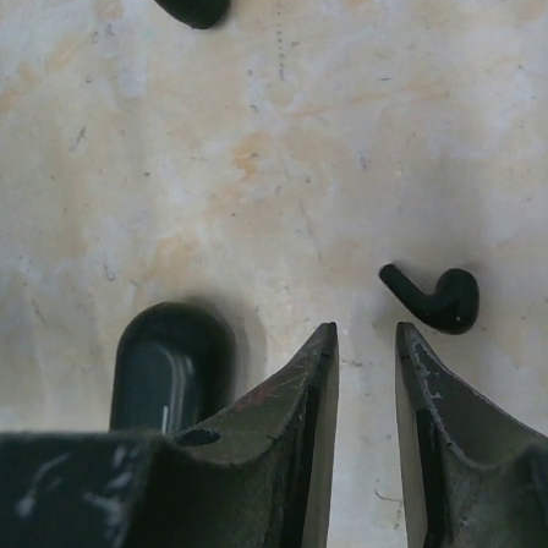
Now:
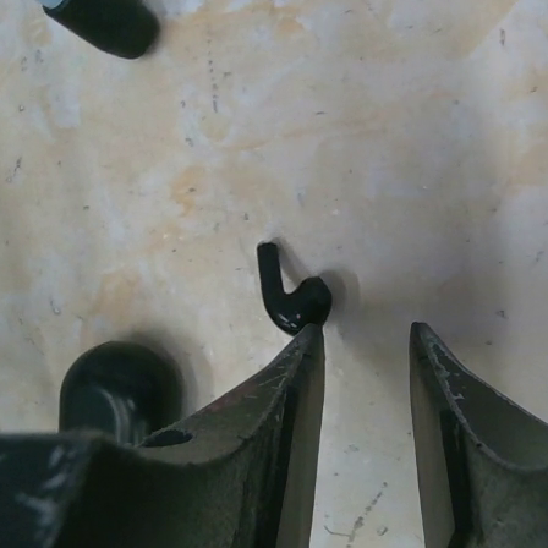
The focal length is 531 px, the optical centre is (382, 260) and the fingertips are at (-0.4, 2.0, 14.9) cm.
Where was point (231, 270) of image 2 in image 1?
[290, 232]
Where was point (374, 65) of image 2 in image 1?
[440, 33]
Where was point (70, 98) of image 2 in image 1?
[138, 69]
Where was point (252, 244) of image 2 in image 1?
[313, 206]
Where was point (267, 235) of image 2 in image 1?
[328, 197]
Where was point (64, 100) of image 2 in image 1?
[131, 71]
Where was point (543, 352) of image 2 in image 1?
out of view
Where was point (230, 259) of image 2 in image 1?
[290, 222]
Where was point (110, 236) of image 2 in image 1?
[169, 202]
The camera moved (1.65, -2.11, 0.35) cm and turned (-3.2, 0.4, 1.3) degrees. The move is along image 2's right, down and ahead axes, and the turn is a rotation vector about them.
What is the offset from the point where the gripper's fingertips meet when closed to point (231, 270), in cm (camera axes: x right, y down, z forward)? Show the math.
Match in image 1: (290, 232)
Lens distortion: small
Corrected for the turn = (290, 232) rotated by (3.2, -0.4, -1.3) degrees = (285, 204)
Disparity in y = 204 - 270 = -66 px
Pixels from centre = 204 - 260 = -56 px
Depth = (focal length * move down - pixels from centre * move ahead) / disparity = (531 * (-2.11) - (-56) * 0.35) / (-66) = (-1120.41 - (-19.6)) / (-66) = -1100.81 / (-66) = 16.7 cm
Right of the camera = (x - centre x) * depth / focal length = (231 - 382) * 16.7 / 531 = -4.7 cm
Down from the camera = (y - centre y) * depth / focal length = (270 - 260) * 16.7 / 531 = 0.3 cm
Offset = (right, down, depth) - fingertips = (-4.7, 0.3, 16.7) - (-0.4, 2.0, 14.9) = (-4.3, -1.7, 1.8) cm
Between the fingers? no
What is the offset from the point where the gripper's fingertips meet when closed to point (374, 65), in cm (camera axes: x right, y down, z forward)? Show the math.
Match in image 1: (440, 33)
Lens distortion: small
Corrected for the turn = (440, 33) rotated by (3.2, -0.4, -1.3) degrees = (432, -4)
Disparity in y = -4 - 65 = -69 px
Pixels from centre = -4 - 260 = -264 px
Depth = (focal length * move down - pixels from centre * move ahead) / disparity = (531 * (-2.11) - (-264) * 0.35) / (-69) = (-1120.41 - (-92.4)) / (-69) = -1028.01 / (-69) = 14.9 cm
Right of the camera = (x - centre x) * depth / focal length = (374 - 382) * 14.9 / 531 = -0.2 cm
Down from the camera = (y - centre y) * depth / focal length = (65 - 260) * 14.9 / 531 = -5.5 cm
Offset = (right, down, depth) - fingertips = (-0.2, -5.5, 14.9) - (-0.4, 2.0, 14.9) = (0.2, -7.5, 0.0) cm
Between the fingers? no
